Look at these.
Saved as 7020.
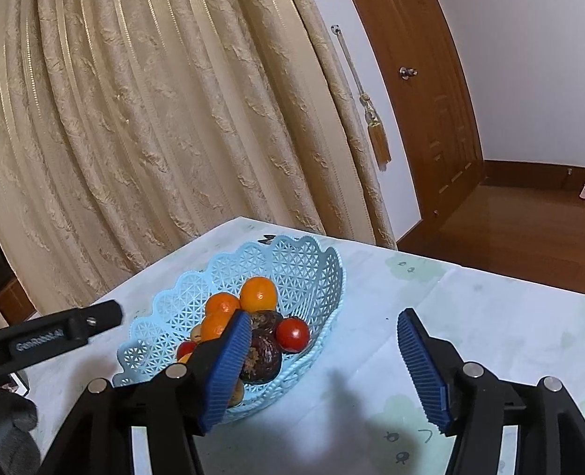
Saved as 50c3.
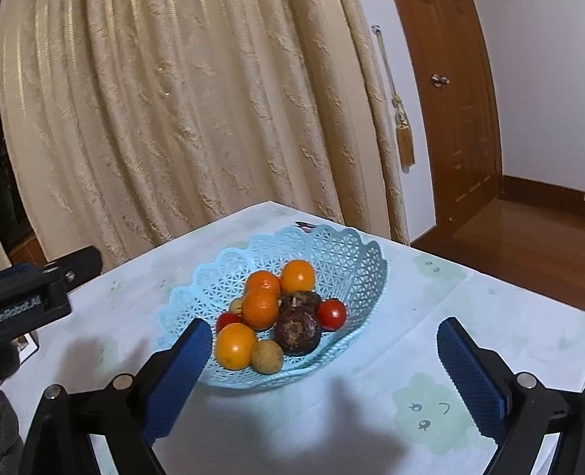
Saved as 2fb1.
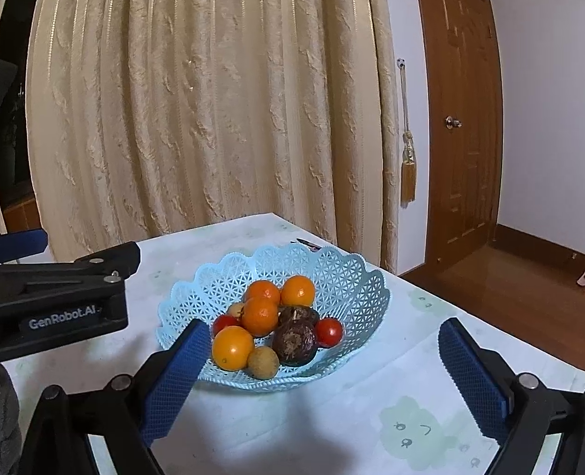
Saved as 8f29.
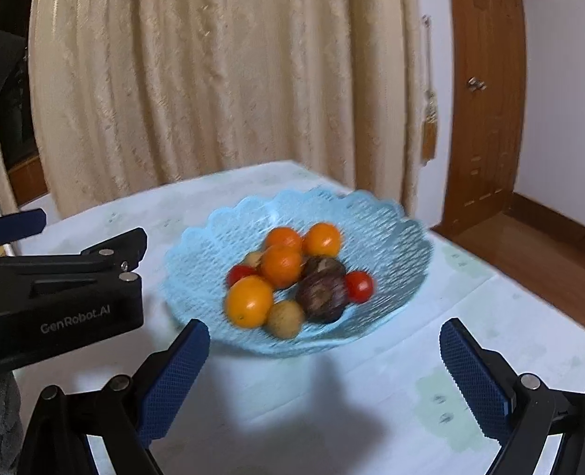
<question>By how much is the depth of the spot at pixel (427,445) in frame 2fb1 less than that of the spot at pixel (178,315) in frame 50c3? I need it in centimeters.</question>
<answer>12.3</answer>
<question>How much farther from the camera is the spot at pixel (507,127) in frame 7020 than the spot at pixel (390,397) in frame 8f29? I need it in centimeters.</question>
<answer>146.5</answer>
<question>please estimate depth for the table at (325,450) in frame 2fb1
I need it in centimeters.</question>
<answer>15.8</answer>
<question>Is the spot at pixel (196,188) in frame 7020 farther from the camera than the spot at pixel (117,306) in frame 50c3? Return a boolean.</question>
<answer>true</answer>
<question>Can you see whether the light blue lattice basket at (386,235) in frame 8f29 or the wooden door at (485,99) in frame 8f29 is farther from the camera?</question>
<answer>wooden door</answer>
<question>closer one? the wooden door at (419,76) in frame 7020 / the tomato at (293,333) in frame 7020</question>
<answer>tomato</answer>
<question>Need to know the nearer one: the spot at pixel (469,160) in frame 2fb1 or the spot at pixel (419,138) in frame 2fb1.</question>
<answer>spot at pixel (419,138) in frame 2fb1</answer>
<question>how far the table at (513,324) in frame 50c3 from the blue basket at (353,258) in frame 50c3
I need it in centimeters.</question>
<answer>16.8</answer>
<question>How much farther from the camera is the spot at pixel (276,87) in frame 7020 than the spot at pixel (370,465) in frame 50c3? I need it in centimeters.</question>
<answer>72.7</answer>
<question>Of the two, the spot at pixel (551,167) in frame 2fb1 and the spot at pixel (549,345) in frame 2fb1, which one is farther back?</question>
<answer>spot at pixel (551,167) in frame 2fb1</answer>
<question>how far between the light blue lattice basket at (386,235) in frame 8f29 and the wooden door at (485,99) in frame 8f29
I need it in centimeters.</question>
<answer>163.7</answer>
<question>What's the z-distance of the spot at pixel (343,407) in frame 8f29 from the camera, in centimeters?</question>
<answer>15.5</answer>
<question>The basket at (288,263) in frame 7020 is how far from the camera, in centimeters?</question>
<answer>29.1</answer>
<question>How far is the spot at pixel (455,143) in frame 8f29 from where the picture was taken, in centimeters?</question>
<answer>128.7</answer>
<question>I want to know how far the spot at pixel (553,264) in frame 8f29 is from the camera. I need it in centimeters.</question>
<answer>128.5</answer>
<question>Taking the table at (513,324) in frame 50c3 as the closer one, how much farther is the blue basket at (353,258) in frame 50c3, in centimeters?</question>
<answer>10.7</answer>
